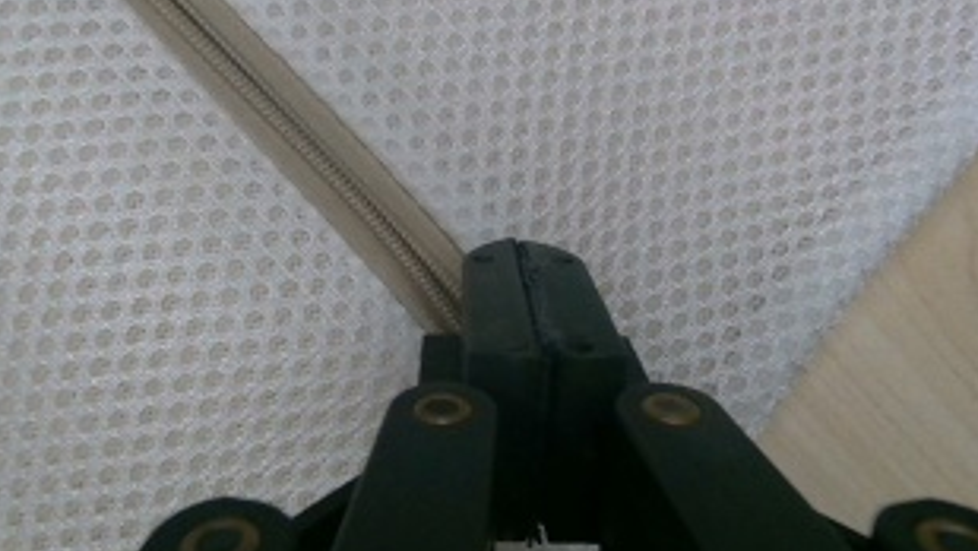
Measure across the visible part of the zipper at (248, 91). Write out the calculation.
True size: about 1.2 cm
Edges: (229, 110), (282, 61)
Size in pixels = sqrt((282 - 229)^2 + (110 - 61)^2) = 72 px
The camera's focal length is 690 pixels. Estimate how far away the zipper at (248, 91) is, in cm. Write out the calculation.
Depth = focal length * true size / size in pixels = 690 * 1.2 / 72 = 11.5 cm
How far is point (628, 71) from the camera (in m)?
0.12
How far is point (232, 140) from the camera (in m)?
0.12
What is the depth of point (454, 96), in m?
0.12
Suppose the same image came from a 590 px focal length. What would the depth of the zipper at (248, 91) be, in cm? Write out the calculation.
Depth = focal length * true size / size in pixels = 590 * 1.2 / 72 = 9.8 cm
